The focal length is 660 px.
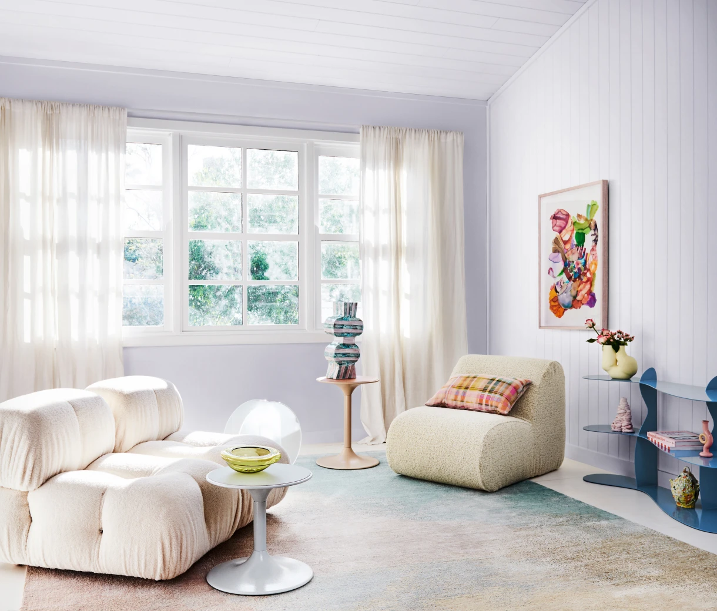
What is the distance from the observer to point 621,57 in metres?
3.82

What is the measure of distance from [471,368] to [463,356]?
0.19 metres

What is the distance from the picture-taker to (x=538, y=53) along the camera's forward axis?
4.67 metres

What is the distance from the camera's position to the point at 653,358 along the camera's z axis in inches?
142

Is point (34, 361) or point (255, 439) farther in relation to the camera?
point (34, 361)

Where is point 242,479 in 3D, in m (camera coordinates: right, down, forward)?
(-0.40, 0.59, 2.24)

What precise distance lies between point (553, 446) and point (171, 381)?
2615 millimetres

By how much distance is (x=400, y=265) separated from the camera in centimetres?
504

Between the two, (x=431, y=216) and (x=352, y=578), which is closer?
(x=352, y=578)

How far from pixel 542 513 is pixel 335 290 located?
8.14 feet

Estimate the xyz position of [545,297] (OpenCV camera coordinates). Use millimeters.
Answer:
(1305, -55, 4574)

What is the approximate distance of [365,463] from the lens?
4.10 meters

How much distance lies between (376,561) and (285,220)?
3010 mm

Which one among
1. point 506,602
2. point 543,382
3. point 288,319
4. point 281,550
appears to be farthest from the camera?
point 288,319

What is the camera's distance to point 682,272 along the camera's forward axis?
339cm

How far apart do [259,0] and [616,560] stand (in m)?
3.49

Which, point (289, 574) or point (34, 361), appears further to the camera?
point (34, 361)

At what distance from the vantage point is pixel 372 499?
11.1ft

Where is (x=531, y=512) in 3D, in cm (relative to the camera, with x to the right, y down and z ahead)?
(83, 99, 314)

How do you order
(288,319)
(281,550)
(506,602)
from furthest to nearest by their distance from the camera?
1. (288,319)
2. (281,550)
3. (506,602)

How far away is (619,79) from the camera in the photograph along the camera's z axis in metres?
3.85

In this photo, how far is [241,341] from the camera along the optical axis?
4781mm

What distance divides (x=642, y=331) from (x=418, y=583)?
2.13 m
